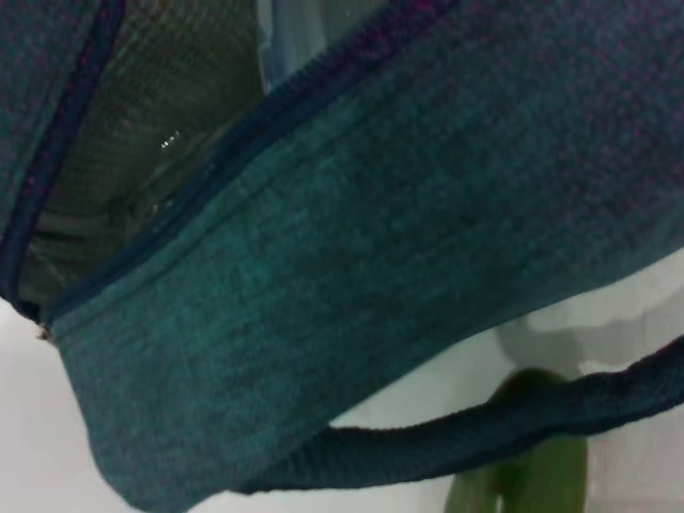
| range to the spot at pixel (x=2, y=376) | 30.1 cm |
